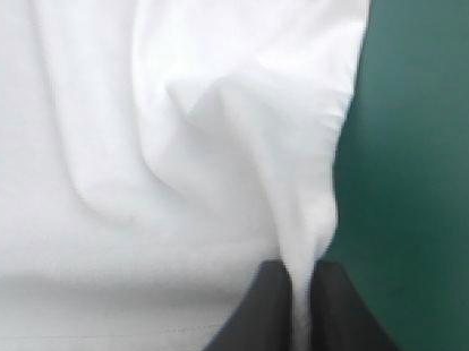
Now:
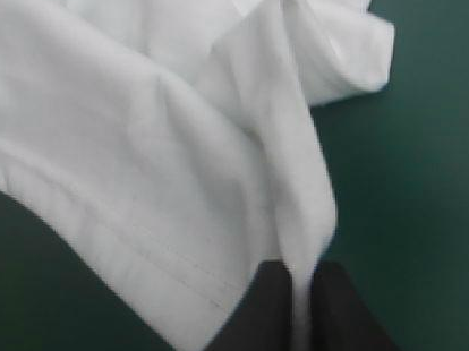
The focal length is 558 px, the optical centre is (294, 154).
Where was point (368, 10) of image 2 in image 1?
out of view
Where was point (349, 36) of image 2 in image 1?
out of view
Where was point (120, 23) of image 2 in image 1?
out of view
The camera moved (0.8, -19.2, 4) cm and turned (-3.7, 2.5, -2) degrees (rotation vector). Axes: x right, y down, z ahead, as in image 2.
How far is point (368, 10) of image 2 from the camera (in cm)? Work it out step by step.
In image 1: out of view, so can't triangulate
Estimated depth ≈ 21.7 cm
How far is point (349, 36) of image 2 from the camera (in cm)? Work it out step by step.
In image 1: out of view, so can't triangulate
Estimated depth ≈ 21.2 cm
